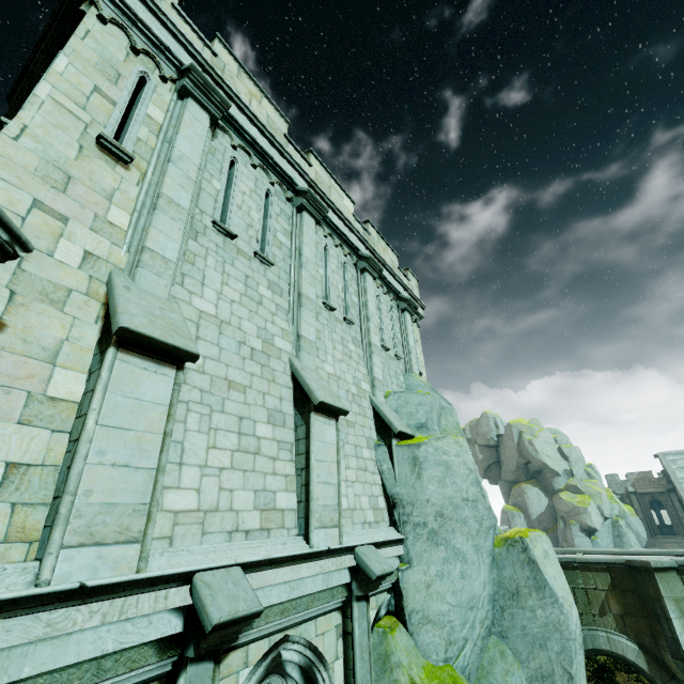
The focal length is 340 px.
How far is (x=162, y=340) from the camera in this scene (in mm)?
3920

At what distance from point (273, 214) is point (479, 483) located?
826cm

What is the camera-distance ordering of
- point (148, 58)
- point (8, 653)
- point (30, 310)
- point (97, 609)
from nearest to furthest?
point (8, 653) → point (97, 609) → point (30, 310) → point (148, 58)

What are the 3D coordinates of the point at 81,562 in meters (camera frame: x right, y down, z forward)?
(-2.26, 1.92, 2.97)

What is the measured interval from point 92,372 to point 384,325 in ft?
30.8

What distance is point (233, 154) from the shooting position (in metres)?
7.63

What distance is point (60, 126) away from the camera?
4.63 metres

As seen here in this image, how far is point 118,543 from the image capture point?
323 centimetres

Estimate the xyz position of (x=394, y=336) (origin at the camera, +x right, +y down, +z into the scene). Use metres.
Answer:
(1.98, -0.22, 12.77)

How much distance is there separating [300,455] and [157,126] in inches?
250

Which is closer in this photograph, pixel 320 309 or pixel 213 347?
pixel 213 347

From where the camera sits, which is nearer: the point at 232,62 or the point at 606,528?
the point at 232,62

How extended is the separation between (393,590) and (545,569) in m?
3.53

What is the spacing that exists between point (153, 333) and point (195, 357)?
567 mm

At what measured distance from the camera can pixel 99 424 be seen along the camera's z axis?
3.38 m

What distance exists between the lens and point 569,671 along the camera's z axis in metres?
6.82

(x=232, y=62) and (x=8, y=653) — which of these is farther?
(x=232, y=62)

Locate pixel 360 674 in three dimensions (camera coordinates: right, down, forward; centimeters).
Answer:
(30, 531, 546)

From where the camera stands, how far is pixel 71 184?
14.6 ft

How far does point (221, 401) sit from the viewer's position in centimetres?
518

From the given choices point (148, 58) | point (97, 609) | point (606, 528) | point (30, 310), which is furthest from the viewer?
point (606, 528)

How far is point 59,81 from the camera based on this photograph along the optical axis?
4801mm

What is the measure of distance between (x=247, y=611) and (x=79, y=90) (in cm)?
727
